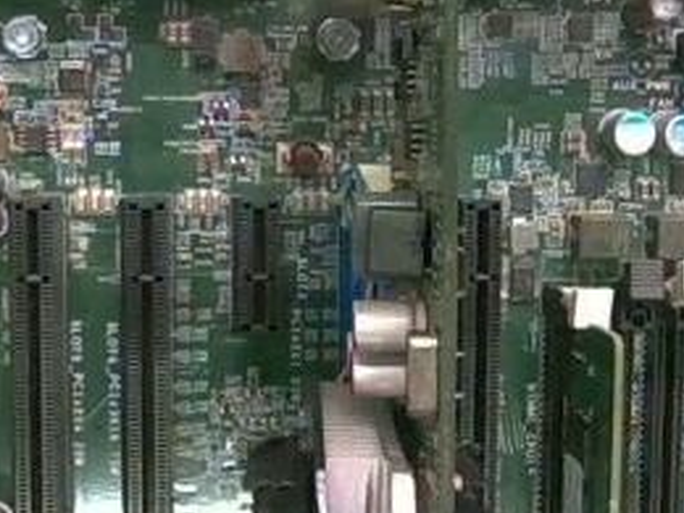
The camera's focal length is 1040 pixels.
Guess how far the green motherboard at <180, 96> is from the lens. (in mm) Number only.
193
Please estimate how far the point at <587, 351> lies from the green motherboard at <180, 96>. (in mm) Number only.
87
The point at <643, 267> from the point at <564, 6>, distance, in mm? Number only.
52
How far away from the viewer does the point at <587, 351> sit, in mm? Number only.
185
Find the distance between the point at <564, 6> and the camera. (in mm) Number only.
198
